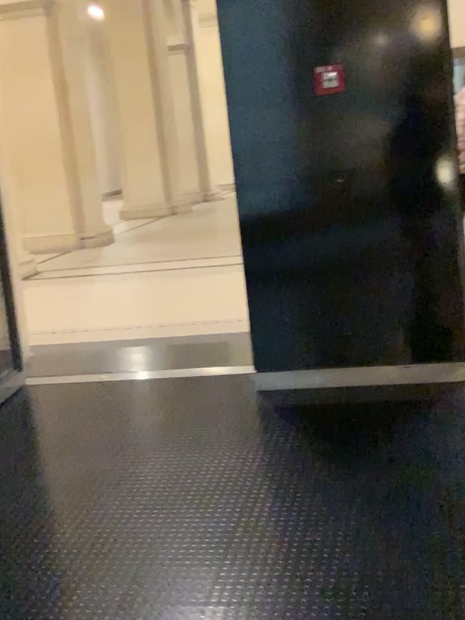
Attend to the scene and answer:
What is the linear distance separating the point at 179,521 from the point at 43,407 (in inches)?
57.6

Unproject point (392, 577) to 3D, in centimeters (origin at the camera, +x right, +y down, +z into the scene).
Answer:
(47, 79, 279)

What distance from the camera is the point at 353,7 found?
13.6ft

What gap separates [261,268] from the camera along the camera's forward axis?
174 inches

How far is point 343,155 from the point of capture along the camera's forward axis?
4291mm

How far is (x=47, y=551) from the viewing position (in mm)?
3220

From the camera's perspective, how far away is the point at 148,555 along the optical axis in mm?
3097

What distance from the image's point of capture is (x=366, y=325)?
4.42 m

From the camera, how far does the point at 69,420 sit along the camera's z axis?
14.3 ft

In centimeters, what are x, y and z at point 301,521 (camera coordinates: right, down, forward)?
(23, 71, 320)

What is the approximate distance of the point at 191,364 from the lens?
16.4 ft

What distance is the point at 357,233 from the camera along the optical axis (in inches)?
171

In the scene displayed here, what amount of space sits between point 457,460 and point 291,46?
1.98 m

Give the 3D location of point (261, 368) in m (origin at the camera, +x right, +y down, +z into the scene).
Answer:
(0.14, 0.29, 4.59)
